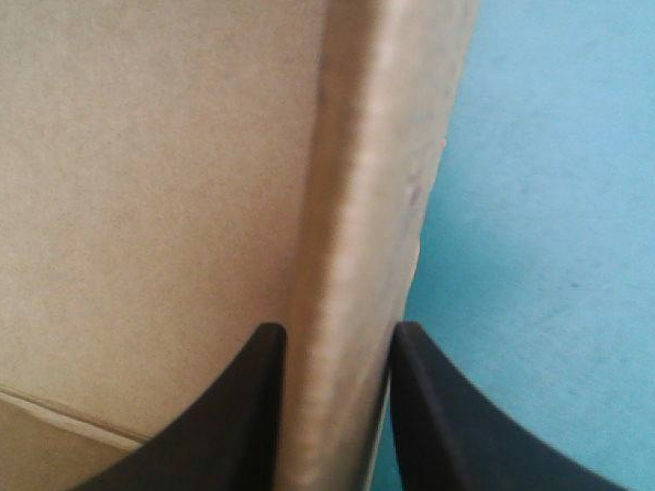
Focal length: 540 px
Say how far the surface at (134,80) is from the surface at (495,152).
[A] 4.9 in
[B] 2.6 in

[A] 4.9 in

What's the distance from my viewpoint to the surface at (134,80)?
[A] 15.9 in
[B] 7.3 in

[B] 7.3 in

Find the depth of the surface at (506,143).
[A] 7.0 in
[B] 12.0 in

[A] 7.0 in

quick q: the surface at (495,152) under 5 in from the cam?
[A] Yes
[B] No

[B] No

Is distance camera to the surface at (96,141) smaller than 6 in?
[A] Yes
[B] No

[B] No

